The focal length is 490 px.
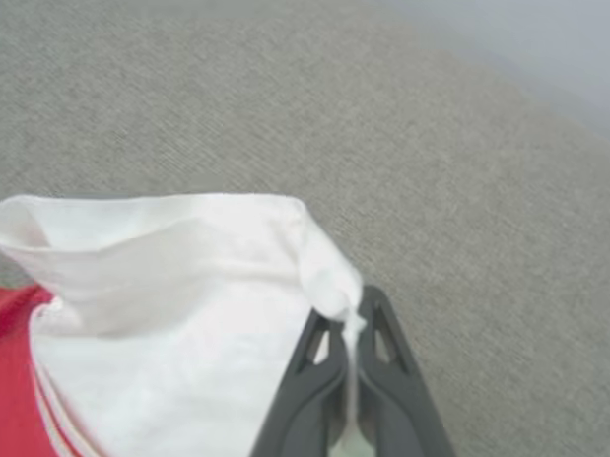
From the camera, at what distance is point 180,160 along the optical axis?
0.763ft

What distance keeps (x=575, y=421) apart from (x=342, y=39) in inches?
9.15

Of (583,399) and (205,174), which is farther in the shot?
(205,174)

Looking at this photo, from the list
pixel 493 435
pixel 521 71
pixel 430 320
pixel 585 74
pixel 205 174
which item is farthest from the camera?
pixel 521 71

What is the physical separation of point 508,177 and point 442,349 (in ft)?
0.332

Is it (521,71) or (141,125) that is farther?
(521,71)

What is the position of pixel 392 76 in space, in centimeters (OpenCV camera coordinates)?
(4.9, -8.5, 27.4)

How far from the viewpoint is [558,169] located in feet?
0.808

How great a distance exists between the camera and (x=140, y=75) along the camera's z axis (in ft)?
0.853

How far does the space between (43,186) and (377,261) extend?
150 millimetres

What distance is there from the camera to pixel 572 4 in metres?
0.363

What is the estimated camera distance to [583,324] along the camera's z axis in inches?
7.78

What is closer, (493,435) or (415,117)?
(493,435)

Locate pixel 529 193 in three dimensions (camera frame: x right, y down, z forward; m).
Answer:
(0.112, -0.018, 0.235)

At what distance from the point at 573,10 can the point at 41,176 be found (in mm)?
379

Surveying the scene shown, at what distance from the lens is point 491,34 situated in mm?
425

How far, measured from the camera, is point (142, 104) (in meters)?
0.249

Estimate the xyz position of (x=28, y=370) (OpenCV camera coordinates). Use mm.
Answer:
(-98, 51, 174)

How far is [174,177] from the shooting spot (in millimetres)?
227

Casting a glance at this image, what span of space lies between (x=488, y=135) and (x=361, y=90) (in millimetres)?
72

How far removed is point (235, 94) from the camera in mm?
256

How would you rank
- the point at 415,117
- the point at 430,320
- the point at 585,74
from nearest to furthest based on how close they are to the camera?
the point at 430,320
the point at 415,117
the point at 585,74

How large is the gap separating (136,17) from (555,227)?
250 millimetres
